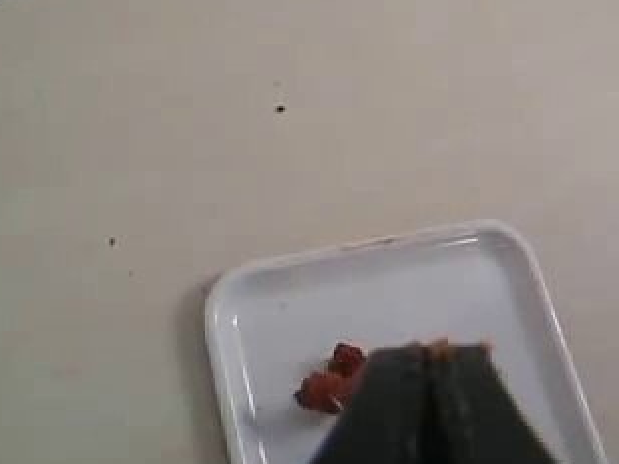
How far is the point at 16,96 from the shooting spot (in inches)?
21.65

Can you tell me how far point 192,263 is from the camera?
0.535 metres

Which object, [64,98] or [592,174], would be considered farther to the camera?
[592,174]

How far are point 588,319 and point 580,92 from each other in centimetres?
15.7

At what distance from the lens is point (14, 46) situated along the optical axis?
0.560m

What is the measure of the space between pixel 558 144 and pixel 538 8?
104mm

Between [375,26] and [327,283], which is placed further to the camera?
[375,26]

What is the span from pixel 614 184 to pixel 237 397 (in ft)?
0.897

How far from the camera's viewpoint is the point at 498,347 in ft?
1.805

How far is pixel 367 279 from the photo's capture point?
550mm

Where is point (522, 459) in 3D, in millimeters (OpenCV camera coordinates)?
(19, 20, 88)

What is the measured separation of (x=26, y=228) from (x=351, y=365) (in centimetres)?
18.1

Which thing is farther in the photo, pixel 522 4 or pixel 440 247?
pixel 522 4

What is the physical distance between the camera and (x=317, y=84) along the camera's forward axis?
1.938ft

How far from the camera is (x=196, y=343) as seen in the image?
1.706 ft

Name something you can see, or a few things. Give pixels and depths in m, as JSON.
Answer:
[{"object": "dates", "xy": [329, 383], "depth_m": 0.507}, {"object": "tray", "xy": [484, 283], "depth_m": 0.563}]

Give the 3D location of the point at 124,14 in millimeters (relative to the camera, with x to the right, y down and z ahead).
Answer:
(-108, -127, 581)

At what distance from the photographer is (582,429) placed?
0.536 metres
